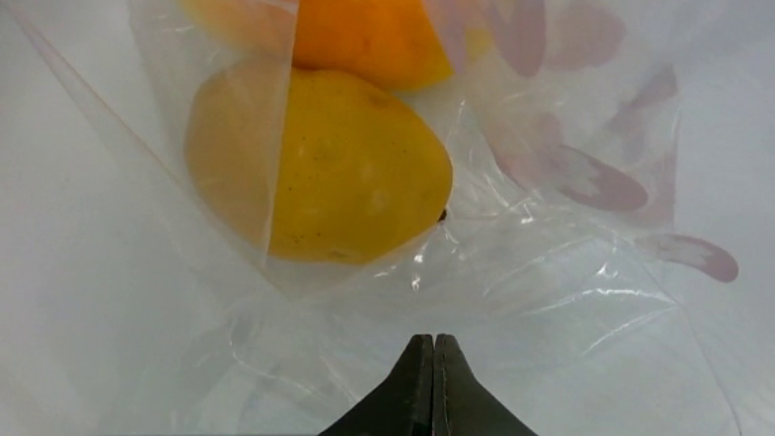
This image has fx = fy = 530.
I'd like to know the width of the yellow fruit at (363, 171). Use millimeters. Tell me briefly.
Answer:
Edge to edge, the yellow fruit at (363, 171) spans 65 mm.
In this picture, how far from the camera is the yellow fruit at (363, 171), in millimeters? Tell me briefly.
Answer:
The camera is separated from the yellow fruit at (363, 171) by 167 mm.
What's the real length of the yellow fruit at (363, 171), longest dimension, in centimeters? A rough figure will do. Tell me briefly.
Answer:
Taking its longest dimension, the yellow fruit at (363, 171) measures about 9 cm.
